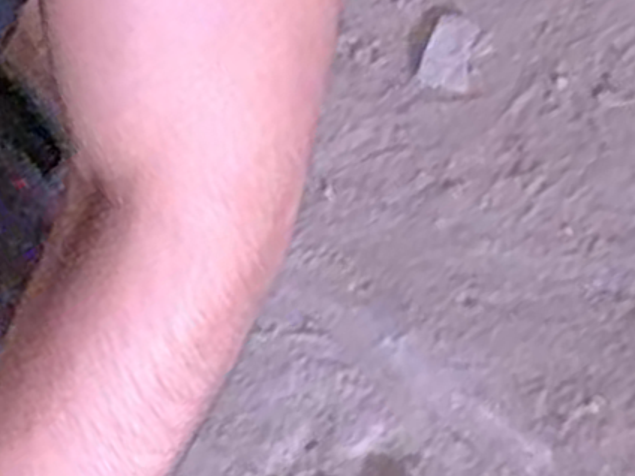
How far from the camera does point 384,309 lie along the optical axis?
67.9 cm

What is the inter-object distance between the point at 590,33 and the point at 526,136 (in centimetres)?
9.7

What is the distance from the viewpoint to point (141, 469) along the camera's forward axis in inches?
11.75

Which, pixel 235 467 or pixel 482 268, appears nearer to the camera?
pixel 235 467

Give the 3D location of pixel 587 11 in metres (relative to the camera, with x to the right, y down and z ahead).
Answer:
(0.190, -0.161, 0.789)

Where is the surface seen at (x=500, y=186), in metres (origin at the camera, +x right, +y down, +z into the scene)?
(0.119, -0.034, 0.725)

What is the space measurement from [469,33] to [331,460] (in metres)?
0.318

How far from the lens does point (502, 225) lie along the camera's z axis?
71.5 centimetres

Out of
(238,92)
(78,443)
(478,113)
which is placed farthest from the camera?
(478,113)

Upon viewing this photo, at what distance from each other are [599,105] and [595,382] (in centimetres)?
19.6

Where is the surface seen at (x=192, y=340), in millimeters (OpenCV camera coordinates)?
(-33, 27, 282)

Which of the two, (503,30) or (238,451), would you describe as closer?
(238,451)

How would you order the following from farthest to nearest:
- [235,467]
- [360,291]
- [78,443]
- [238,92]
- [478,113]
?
[478,113] → [360,291] → [235,467] → [78,443] → [238,92]

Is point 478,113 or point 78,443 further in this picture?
point 478,113

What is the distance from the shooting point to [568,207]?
0.720 meters

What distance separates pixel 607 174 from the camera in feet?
2.401

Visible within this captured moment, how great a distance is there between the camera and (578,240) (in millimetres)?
711

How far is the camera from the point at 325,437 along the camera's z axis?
24.98 inches

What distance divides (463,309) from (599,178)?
0.438ft

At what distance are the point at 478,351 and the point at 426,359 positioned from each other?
33 mm

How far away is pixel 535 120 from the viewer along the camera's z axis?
75.1 cm

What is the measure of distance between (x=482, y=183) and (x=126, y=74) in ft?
1.671

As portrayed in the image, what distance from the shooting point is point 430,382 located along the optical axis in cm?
65.9
